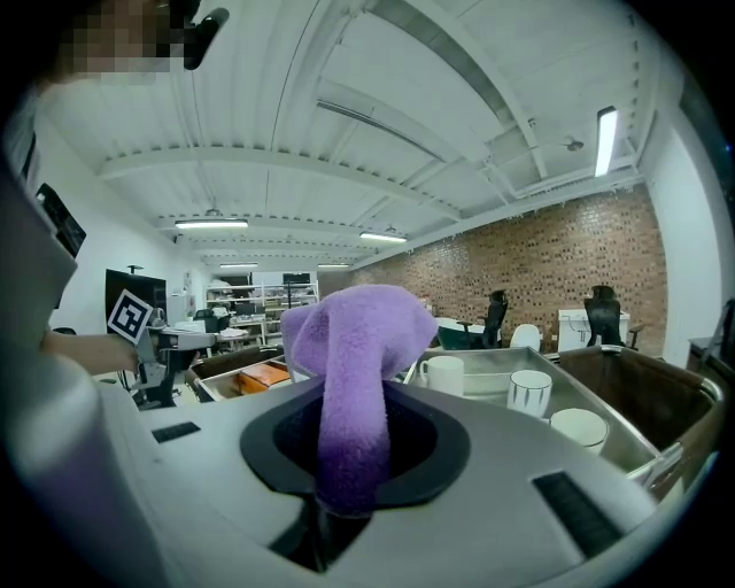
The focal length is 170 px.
**Question:** How far is the spot at pixel (463, 176) from where the picture was taken?
**Answer:** 6.8 feet

**Question:** How far is the spot at pixel (415, 184) from where the picture was taken?
**Answer:** 7.7 feet

**Question:** How much extra depth does the spot at pixel (381, 203) have over the spot at pixel (233, 154)?
**Answer:** 5.3 feet

